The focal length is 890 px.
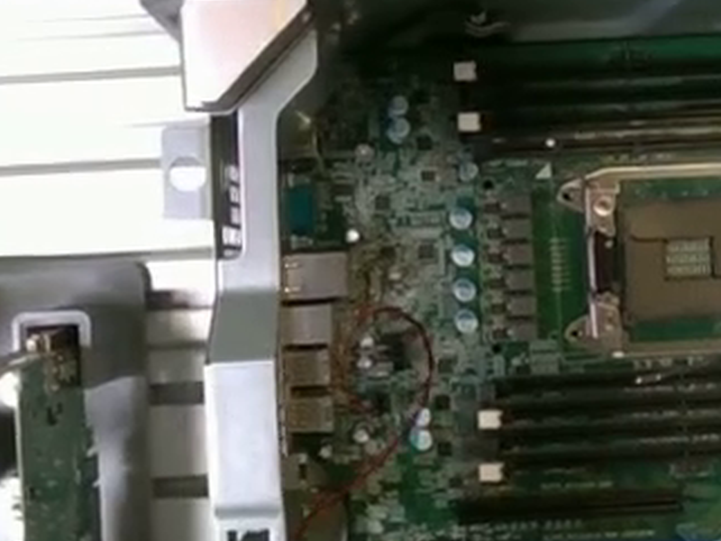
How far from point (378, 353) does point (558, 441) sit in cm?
8.0

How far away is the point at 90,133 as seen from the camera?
1.268 feet

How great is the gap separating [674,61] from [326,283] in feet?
0.557

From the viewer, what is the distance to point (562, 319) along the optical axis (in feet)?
1.177

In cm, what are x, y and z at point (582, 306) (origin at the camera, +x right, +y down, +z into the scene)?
(9.1, 1.4, 35.8)

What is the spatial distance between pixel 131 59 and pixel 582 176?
200mm

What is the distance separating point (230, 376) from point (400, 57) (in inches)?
7.62

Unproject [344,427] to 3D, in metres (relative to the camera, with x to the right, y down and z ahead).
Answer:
(-0.006, 0.063, 0.360)

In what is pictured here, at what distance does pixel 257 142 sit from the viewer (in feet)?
0.744

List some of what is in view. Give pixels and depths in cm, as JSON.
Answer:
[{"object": "motherboard", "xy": [686, 355], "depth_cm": 35.6}]

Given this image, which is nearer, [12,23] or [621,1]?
[621,1]

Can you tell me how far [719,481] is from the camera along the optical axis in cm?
35.6

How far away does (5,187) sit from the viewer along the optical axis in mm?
388

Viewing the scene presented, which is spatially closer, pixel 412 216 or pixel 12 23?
pixel 412 216

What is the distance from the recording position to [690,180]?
356mm

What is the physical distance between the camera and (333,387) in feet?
1.158

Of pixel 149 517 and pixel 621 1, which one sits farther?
pixel 149 517

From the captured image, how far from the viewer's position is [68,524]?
1.092ft
